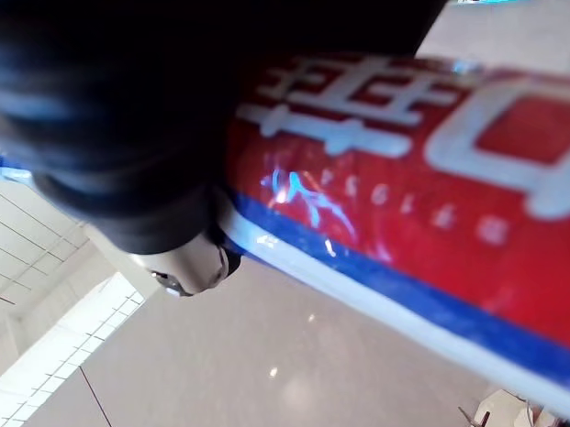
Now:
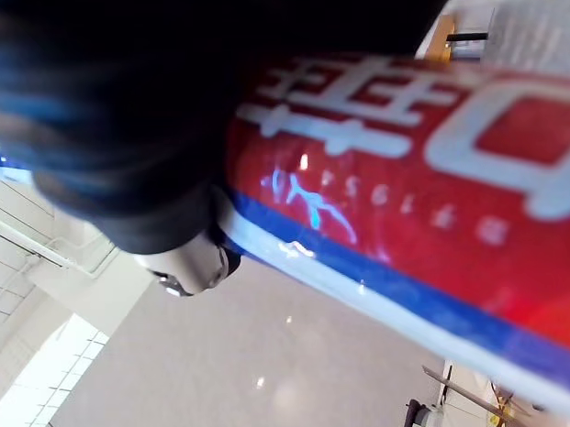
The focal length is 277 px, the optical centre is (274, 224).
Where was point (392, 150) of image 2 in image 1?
moved
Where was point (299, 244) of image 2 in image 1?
moved
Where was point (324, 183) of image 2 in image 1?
moved
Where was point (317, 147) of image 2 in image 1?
moved
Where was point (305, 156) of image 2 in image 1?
moved
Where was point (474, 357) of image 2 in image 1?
on the gripper
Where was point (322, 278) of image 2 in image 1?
on the gripper
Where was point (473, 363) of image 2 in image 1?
on the gripper
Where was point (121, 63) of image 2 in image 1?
on the gripper
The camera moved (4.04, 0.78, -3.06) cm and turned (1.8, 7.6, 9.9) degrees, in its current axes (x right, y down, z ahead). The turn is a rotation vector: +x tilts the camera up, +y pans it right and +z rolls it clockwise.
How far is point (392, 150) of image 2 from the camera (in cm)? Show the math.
Match in image 1: it moved, so can't triangulate
Depth by eye ≈ 5.0 cm
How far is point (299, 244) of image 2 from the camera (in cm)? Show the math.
Match in image 1: it moved, so can't triangulate
Depth by eye ≈ 6.0 cm
